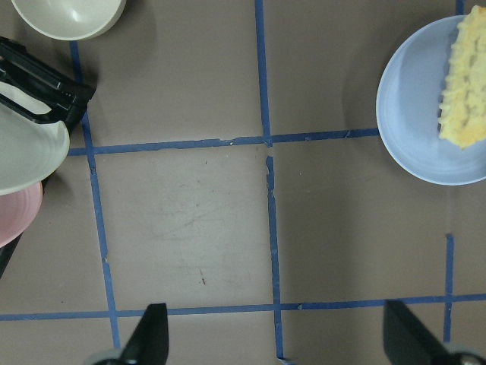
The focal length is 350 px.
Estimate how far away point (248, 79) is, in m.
0.450
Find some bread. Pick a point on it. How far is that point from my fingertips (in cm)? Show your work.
Where the fingertips would meet: pixel (272, 310), depth ≈ 16.0 cm
Bread: pixel (463, 106), depth ≈ 44.0 cm
Ahead = object depth - fingertip depth = 44.0 - 16.0 = 28.0 cm
Right of the fingertips ≈ 26.1 cm
Down from the fingertips ≈ -15.5 cm
Straight-line distance = sqrt(ahead^2 + right^2 + down^2) = sqrt(28.0^2 + 26.1^2 + (-15.5)^2) = 41.3 cm
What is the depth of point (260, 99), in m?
0.454
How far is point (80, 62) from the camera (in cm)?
45.4
